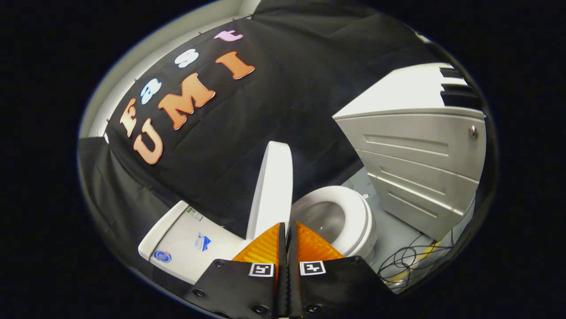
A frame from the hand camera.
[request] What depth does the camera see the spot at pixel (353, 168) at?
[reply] 1.218 metres.
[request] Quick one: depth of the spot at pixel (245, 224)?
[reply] 1.196 metres.
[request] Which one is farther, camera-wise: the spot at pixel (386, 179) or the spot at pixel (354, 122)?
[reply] The spot at pixel (386, 179).
